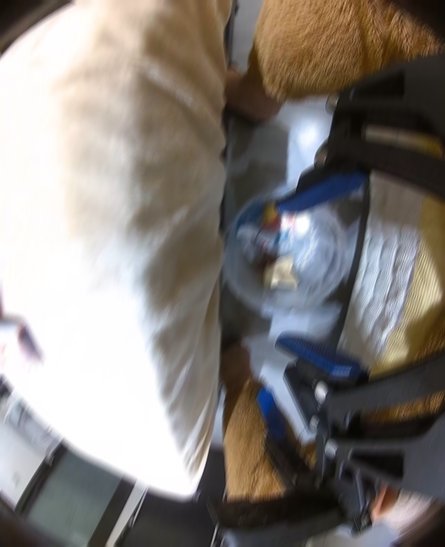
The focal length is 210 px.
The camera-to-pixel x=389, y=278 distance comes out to 27.2 cm.
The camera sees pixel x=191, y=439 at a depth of 18.8 cm.
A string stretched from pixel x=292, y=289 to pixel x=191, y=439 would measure 39.0 cm.
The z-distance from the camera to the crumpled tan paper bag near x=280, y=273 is 48.4 cm.
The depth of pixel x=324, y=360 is 7.5 cm.
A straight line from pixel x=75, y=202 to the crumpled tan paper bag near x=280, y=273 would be 45.9 cm long.
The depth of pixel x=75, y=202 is 6.5 cm.
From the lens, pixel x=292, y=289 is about 48.5 cm away.
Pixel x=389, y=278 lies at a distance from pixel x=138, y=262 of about 35.9 cm.
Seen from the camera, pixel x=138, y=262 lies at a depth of 9.0 cm.
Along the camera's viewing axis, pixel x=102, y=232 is 7.6 cm out.
